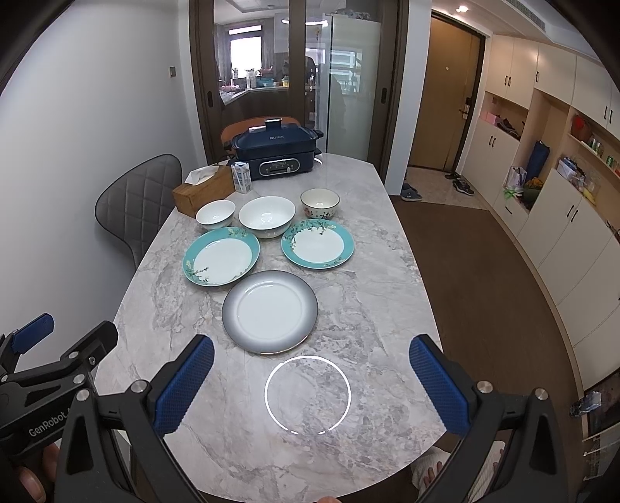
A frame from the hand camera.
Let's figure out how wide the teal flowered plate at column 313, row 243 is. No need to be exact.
Approx. 189 millimeters.
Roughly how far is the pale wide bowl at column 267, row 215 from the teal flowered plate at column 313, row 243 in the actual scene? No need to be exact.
Approx. 176 millimeters.
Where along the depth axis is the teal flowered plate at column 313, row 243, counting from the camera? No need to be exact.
Approx. 621 millimeters.
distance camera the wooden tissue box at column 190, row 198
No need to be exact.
Approx. 649 millimeters.
